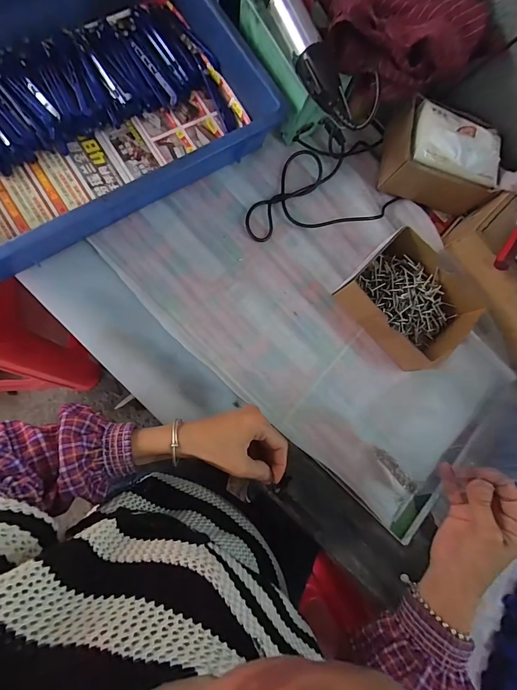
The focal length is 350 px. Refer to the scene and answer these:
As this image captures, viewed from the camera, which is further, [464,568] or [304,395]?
[304,395]

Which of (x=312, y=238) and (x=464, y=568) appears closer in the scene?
(x=464, y=568)

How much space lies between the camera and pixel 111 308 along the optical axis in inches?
16.88

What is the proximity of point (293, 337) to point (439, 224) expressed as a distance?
0.958 ft

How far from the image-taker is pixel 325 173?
1.675 ft

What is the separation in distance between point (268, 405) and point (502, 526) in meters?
0.272

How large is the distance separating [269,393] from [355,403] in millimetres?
118

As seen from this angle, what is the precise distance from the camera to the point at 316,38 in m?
0.389

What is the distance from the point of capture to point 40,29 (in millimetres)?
436

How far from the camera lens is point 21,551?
0.762ft

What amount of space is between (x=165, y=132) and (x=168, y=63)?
0.303 ft

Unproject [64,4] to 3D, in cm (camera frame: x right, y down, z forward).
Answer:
(-24.3, -42.5, 43.4)

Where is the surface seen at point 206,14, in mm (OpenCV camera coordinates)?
(-68, -426, 448)

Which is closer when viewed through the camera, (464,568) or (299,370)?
(464,568)

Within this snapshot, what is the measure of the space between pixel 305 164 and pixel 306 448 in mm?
403

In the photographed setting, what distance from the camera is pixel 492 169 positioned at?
0.470 m

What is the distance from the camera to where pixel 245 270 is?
0.473m

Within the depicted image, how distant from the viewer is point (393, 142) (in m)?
0.492

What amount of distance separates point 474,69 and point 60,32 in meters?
0.532

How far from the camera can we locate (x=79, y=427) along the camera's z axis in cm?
33.3

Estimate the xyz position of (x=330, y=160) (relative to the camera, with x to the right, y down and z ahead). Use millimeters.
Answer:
(106, -272, 513)
